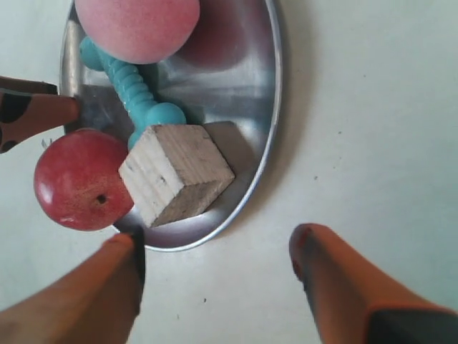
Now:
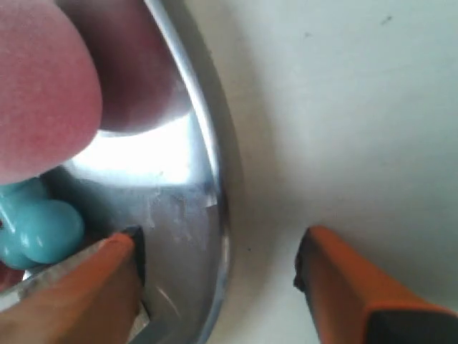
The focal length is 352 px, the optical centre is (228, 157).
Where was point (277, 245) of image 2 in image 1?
[313, 55]
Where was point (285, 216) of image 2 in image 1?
[313, 31]
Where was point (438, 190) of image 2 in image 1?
out of view
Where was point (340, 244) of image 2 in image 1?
on the gripper
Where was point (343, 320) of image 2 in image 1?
on the gripper
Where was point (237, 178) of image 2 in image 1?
[281, 24]
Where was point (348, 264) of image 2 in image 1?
on the gripper
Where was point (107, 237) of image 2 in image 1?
[201, 128]
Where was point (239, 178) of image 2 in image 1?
[282, 24]
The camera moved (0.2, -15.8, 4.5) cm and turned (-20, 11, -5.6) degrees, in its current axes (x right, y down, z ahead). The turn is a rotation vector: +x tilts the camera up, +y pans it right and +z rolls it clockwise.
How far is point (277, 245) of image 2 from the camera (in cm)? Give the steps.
In image 1: (313, 55)
Lens distortion: small
Without the rotation = (313, 55) rotated by (20, -11, 5.6) degrees = (270, -86)
Parallax in y = -86 - 245 = -331 px
Pixels from centre = -86 - 157 = -243 px
Depth = (focal length × move down - pixels from centre × move ahead) / parallax = (352 × (-15.8) - (-243) × 4.5) / (-331) = (-5561.6 - (-1093.5)) / (-331) = -4468.1 / (-331) = 13.5 cm
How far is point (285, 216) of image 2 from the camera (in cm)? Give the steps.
In image 1: (313, 31)
Lens distortion: small
Without the rotation = (313, 31) rotated by (20, -11, 5.6) degrees = (274, -119)
Parallax in y = -119 - 216 = -335 px
Pixels from centre = -119 - 157 = -276 px
Depth = (focal length × move down - pixels from centre × move ahead) / parallax = (352 × (-15.8) - (-276) × 4.5) / (-335) = (-5561.6 - (-1242)) / (-335) = -4319.6 / (-335) = 12.9 cm
